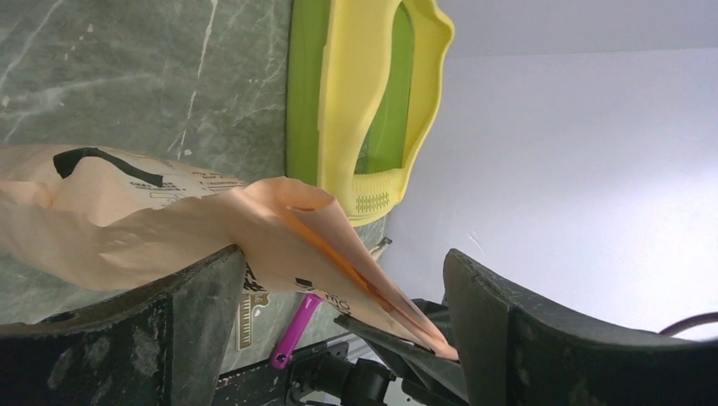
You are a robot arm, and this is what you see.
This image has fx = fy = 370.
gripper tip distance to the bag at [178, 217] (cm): 6.5
